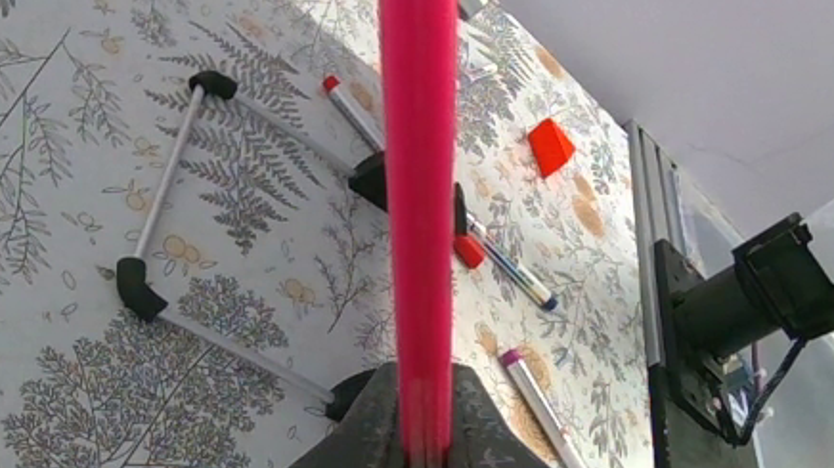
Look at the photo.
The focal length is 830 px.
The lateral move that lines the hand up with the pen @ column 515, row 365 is 2 inches to the right.
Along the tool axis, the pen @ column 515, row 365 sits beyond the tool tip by 7 inches.
